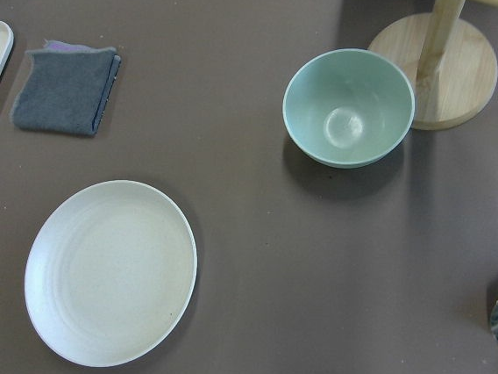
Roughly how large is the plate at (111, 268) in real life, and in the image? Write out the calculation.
Real size ≈ 19.8 cm
Opposite edges: (67, 359), (153, 188)
Size in pixels = sqrt((153 - 67)^2 + (359 - 188)^2) = 191 px
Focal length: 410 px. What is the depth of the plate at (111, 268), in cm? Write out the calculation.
Depth = focal length * real size / size in pixels = 410 * 19.8 / 191 = 42.5 cm
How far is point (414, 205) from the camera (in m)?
0.432
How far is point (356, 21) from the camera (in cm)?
51.0
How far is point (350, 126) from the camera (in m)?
0.461
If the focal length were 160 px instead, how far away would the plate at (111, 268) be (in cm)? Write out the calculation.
Depth = focal length * real size / size in pixels = 160 * 19.8 / 191 = 16.6 cm
